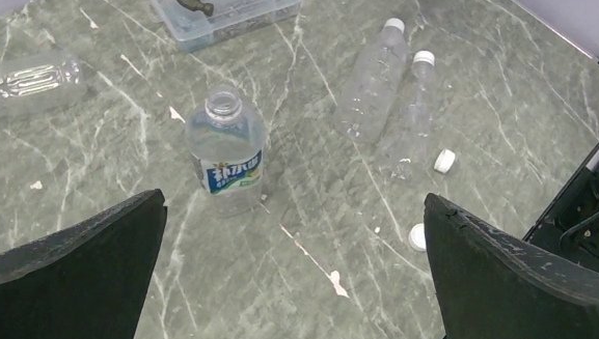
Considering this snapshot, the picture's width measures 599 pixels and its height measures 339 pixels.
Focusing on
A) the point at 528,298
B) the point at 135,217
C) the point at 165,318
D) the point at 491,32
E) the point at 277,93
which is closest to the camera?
the point at 528,298

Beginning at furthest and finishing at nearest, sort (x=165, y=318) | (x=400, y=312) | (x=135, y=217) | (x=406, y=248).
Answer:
(x=406, y=248), (x=400, y=312), (x=165, y=318), (x=135, y=217)

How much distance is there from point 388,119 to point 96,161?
0.383m

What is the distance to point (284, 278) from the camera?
1.654 ft

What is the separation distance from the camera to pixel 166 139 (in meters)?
0.565

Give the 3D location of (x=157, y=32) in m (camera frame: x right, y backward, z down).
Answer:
(-0.205, -0.643, -0.198)

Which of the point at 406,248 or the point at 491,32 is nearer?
the point at 406,248

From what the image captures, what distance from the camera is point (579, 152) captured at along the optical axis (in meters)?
0.637

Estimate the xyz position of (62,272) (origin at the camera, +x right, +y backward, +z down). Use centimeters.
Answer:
(-4.7, -9.0, 2.0)

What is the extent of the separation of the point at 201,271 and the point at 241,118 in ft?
0.646

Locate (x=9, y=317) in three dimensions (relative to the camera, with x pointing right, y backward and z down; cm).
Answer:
(-4.8, -7.6, 2.4)

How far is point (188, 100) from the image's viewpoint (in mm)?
596

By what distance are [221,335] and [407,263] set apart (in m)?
0.223

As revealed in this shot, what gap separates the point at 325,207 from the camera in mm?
549

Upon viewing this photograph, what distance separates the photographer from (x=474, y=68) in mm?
690

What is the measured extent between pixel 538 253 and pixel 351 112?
20.81 inches

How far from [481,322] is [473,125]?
1.919ft

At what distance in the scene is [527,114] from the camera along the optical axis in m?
0.659

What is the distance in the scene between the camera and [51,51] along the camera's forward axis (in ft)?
1.982

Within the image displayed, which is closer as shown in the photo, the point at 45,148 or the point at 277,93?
the point at 45,148

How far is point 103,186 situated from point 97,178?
12 mm

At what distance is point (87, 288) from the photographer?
0.331 ft

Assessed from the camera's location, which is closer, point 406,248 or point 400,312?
point 400,312
